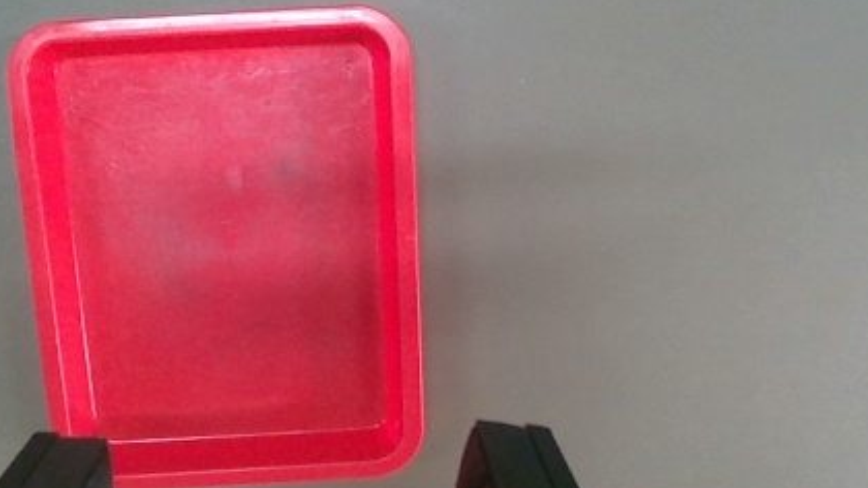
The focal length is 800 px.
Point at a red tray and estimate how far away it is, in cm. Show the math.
Position in the image: (215, 162)
Endpoints: (206, 14), (231, 483)
Span in the image = √((231 − 206)² + (483 − 14)²) = 470 px
Physical span ≈ 33.2 cm
Depth = focal length × physical span / span in the image = 800 × 33.2 / 470 = 56.5 cm
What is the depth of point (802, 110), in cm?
56.6
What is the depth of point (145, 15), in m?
0.54
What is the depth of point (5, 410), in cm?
59.5
